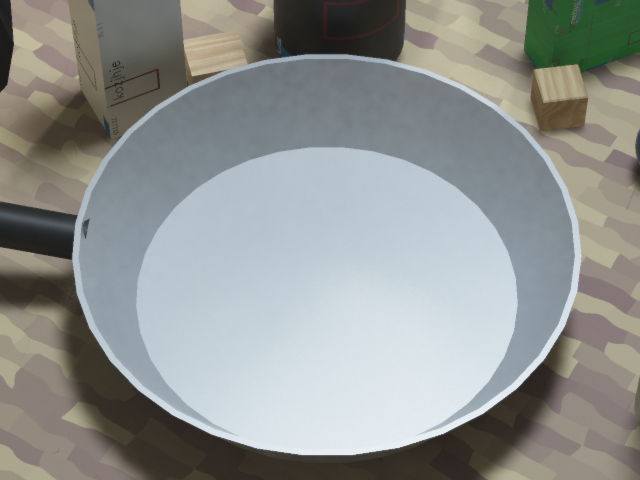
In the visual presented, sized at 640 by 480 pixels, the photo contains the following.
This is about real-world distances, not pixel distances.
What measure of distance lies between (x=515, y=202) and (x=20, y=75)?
278mm

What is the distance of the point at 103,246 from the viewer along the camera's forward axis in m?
1.00

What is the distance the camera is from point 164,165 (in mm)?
1044

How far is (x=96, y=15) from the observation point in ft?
3.32

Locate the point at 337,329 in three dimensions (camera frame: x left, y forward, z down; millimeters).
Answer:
(-8, 1005, 43)

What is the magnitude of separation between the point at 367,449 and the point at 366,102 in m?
0.22

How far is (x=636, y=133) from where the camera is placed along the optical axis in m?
1.09

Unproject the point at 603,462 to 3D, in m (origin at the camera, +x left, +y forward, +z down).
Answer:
(-0.131, 0.963, 0.103)

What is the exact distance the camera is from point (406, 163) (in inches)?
42.08

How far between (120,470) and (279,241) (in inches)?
5.86

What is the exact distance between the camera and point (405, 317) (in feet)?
3.31

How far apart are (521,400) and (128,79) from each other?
258mm

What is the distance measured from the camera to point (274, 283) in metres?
1.02

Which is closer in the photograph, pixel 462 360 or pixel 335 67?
pixel 462 360

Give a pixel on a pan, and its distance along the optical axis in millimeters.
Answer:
[320, 255], 1032 millimeters

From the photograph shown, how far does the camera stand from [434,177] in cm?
106.3

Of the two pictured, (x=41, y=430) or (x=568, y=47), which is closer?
(x=41, y=430)
